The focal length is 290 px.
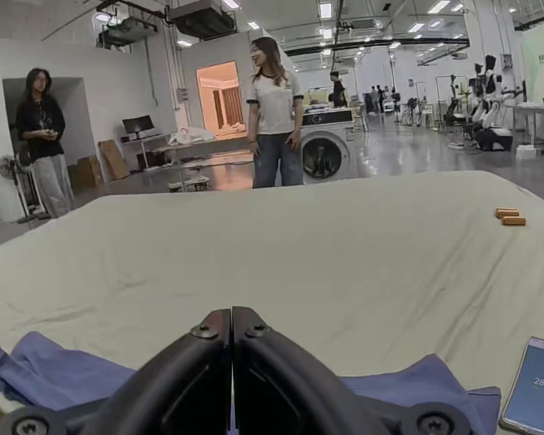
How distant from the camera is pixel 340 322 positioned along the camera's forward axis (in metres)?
0.443

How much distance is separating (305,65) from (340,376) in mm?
8914

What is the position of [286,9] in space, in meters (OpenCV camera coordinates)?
(0.682, -6.795, 7.763)

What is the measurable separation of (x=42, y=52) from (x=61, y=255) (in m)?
5.446

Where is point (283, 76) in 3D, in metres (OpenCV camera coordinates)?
(0.107, -1.043, 1.954)

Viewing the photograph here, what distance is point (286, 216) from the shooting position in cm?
90.6

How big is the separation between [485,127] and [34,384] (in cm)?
544.9

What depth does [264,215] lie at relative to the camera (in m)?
0.937

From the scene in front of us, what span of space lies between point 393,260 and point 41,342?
697mm

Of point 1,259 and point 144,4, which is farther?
point 144,4

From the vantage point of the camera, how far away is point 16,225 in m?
3.151

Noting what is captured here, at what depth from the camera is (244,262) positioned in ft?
2.168

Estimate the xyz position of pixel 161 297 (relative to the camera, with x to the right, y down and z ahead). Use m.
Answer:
(-0.223, 0.170, 0.546)

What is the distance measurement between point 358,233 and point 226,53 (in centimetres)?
734.6

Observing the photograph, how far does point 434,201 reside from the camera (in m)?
0.846

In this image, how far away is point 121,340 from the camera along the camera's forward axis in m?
0.425

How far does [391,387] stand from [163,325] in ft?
1.240

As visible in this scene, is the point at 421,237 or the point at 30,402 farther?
the point at 421,237

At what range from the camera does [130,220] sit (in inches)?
40.48

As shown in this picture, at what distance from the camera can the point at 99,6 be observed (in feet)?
12.985

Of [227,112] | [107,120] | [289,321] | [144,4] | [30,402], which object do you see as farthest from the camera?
[227,112]

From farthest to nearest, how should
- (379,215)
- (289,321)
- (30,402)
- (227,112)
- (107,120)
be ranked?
(227,112), (107,120), (379,215), (289,321), (30,402)

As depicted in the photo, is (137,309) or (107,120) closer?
(137,309)
